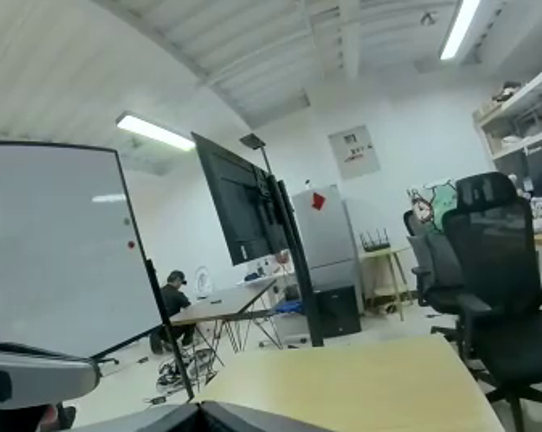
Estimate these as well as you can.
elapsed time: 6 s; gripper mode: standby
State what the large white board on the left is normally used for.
Writing and drawing with markers
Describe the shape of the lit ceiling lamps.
They are long, narrow rectangles.
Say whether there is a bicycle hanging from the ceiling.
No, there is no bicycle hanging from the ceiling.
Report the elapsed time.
6 seconds
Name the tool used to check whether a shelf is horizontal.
A spirit level
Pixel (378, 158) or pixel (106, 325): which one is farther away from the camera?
pixel (378, 158)
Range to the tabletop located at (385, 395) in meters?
0.37
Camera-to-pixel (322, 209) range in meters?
2.79
